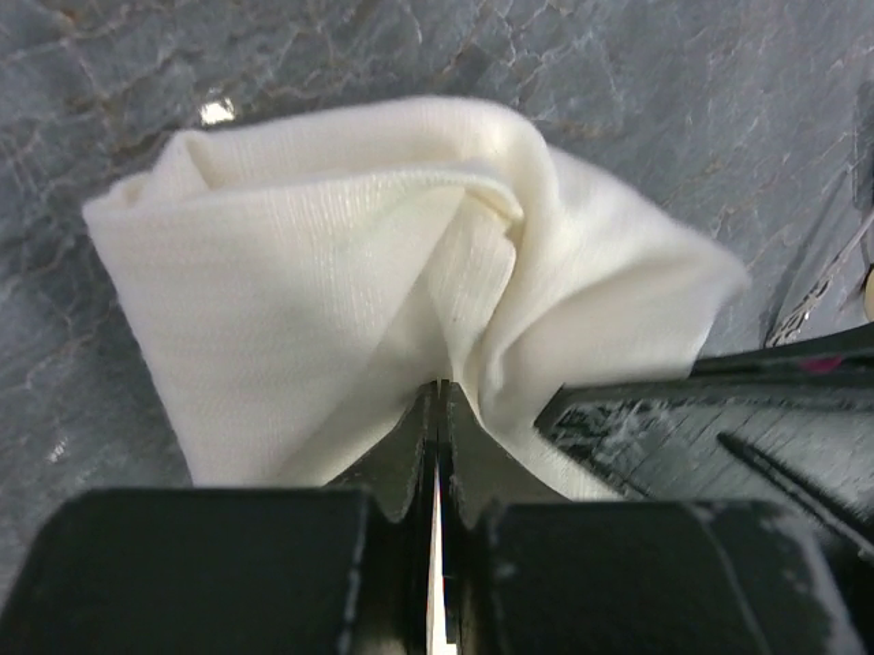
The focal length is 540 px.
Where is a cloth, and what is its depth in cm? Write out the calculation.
Location: (310, 266)
Opposite edges: (115, 284), (721, 304)
Span in the image = √((721 − 115)² + (304 − 284)²) = 606 px
Real span ≈ 12.5 cm
Depth = focal length × real span ÷ span in the image = 540 × 12.5 ÷ 606 = 11.1 cm
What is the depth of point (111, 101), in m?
0.09
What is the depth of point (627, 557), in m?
0.03
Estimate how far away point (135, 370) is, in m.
0.11
